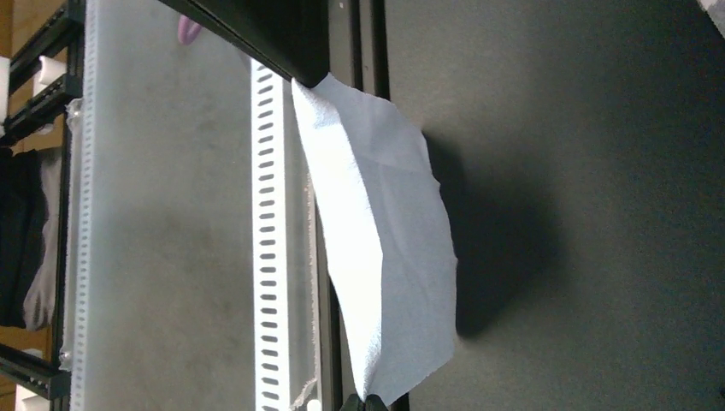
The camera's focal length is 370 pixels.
The straight-line distance between the cloth seen at (x=394, y=258) and the point at (x=366, y=54) is 7.5 inches.
Given the cloth seen at (x=394, y=258) and the point at (x=480, y=244), the farther one from the lens is the point at (x=480, y=244).
Judging by eye, the point at (x=193, y=105) is 15.0 inches from the camera.
Of the point at (x=353, y=175) and the point at (x=261, y=226), the one with the larger depth is the point at (x=261, y=226).
The point at (x=321, y=134) lies at a distance from the point at (x=291, y=227) of about 6.7 inches.
A string stretched from the point at (x=193, y=105) to the point at (x=261, y=226) would measure 6.5 inches.
The point at (x=291, y=227) appears at a camera distance of 11.5 inches.
Looking through the camera, the point at (x=321, y=134) is about 5.1 inches away.
